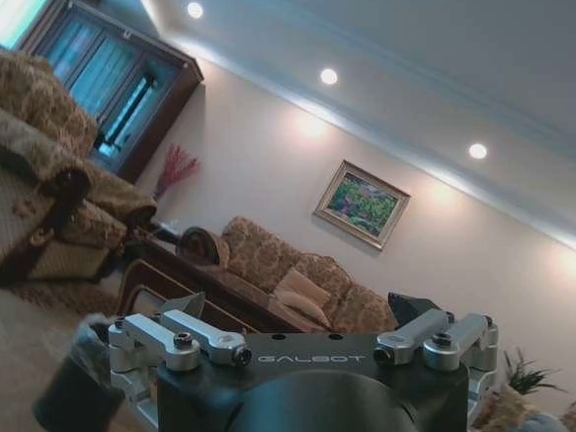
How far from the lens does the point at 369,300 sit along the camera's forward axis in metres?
3.580

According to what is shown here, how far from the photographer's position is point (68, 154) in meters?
1.650

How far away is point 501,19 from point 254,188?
8.451 ft

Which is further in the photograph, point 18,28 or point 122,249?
point 18,28

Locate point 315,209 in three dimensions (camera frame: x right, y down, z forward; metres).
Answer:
(0.282, -0.073, 4.055)

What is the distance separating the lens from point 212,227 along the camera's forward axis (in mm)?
3962

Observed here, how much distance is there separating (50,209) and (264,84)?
3.040 metres

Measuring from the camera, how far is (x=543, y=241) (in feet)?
12.971

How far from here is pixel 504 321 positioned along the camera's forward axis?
12.294 feet

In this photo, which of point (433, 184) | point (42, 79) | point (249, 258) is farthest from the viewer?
point (433, 184)

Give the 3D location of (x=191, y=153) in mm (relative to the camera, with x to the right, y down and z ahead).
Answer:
(-1059, -679, 4184)

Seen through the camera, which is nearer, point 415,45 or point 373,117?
point 415,45

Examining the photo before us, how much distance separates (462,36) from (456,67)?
34.0 centimetres

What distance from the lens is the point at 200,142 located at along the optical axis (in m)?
4.204

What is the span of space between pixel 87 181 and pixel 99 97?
2579 millimetres

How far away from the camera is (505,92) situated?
2.908 metres

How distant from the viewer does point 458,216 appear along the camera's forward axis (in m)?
4.013

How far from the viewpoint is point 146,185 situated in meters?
4.103

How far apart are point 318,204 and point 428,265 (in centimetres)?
126.4

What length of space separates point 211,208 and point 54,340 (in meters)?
2.604

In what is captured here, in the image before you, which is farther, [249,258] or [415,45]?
[249,258]

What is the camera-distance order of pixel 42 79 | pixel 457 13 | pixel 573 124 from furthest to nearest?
1. pixel 573 124
2. pixel 457 13
3. pixel 42 79

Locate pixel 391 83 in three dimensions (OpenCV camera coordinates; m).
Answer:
(0.901, -1.156, 3.377)
